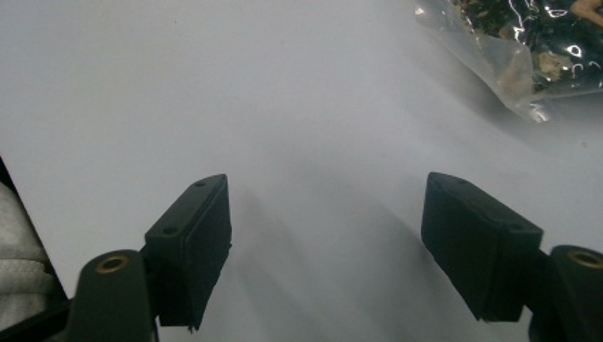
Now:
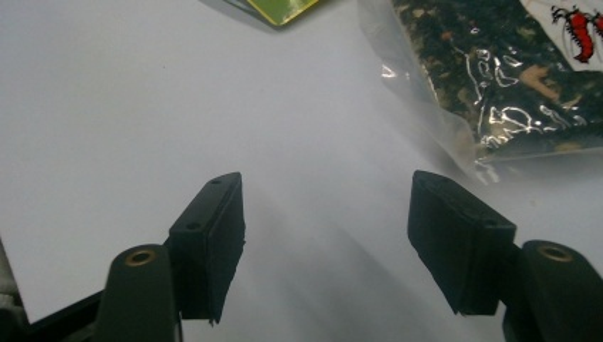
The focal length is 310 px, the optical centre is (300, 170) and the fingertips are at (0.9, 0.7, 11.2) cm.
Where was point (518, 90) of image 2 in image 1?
[569, 22]
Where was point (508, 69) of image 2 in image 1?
[557, 0]
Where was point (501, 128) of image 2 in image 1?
[551, 64]
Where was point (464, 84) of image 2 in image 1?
[506, 20]
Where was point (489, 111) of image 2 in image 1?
[538, 46]
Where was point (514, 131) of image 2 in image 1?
[566, 66]
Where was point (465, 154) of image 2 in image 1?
[512, 92]
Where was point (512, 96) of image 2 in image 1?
[563, 28]
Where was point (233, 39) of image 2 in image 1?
out of view
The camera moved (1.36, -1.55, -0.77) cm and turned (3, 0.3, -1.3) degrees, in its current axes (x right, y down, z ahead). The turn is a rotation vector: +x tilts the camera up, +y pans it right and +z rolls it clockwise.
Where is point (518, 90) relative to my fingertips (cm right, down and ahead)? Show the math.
Same point in image 1: (569, 22)
Lens distortion: small
Corrected for the turn = (569, 22) rotated by (-3, -0.3, 1.3) degrees = (563, 48)
Parallax in x = 563 - 518 = 45 px
Pixels from centre = 563 - 300 = 263 px
Depth = (focal length × move right - pixels from centre × move ahead) / parallax = (310 × 1.36 - 263 × (-0.77)) / 45 = (421.6 - (-202.51)) / 45 = 624.11 / 45 = 13.9 cm
Right of the camera = (x - centre x) × depth / focal length = (518 - 300) × 13.9 / 310 = 9.8 cm
Down from the camera = (y - centre y) × depth / focal length = (90 - 170) × 13.9 / 310 = -3.6 cm
Offset = (right, down, depth) - fingertips = (9.8, -3.6, 13.9) - (0.9, 0.7, 11.2) = (8.9, -4.3, 2.7) cm
Between the fingers? no
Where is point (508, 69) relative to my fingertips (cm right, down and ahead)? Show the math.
Same point in image 1: (557, 0)
Lens distortion: small
Corrected for the turn = (557, 0) rotated by (-3, -0.3, 1.3) degrees = (551, 27)
Parallax in x = 551 - 508 = 43 px
Pixels from centre = 551 - 300 = 251 px
Depth = (focal length × move right - pixels from centre × move ahead) / parallax = (310 × 1.36 - 251 × (-0.77)) / 43 = (421.6 - (-193.27)) / 43 = 614.87 / 43 = 14.3 cm
Right of the camera = (x - centre x) × depth / focal length = (508 - 300) × 14.3 / 310 = 9.6 cm
Down from the camera = (y - centre y) × depth / focal length = (69 - 170) × 14.3 / 310 = -4.7 cm
Offset = (right, down, depth) - fingertips = (9.6, -4.7, 14.3) - (0.9, 0.7, 11.2) = (8.7, -5.4, 3.1) cm
Between the fingers? no
